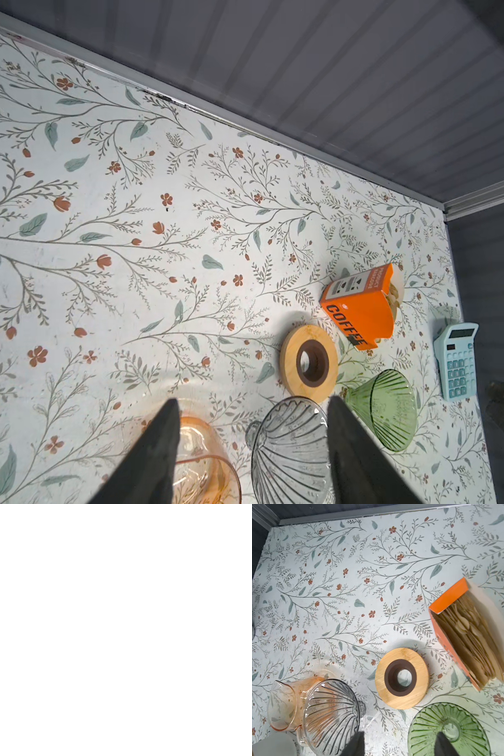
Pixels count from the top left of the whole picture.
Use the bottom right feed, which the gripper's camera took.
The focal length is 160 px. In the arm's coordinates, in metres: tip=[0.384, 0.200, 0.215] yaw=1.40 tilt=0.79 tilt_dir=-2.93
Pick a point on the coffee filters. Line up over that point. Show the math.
Coffee filters: at (470, 636)
Going straight down, the gripper lands at: (433, 713)
Error right in the picture ~ 0.051 m
Error up in the picture ~ 0.084 m
Picture right, in the arm's axes = (cos(yaw), sin(yaw)) = (cos(1.40), sin(1.40)) = (0.170, 0.985)
Picture up, in the arm's axes = (-sin(yaw), cos(yaw)) = (-0.985, 0.170)
Move = error right * picture right + error up * picture up = 0.051 * (0.170, 0.985) + 0.084 * (-0.985, 0.170) = (-0.074, 0.065) m
New position = tip + move = (0.384, 0.200) + (-0.074, 0.065) = (0.310, 0.265) m
Length of the move = sqrt((-0.074)**2 + 0.065**2) = 0.098 m
Lined up to begin with (within 0.02 m)? 0.098 >= 0.02, so no
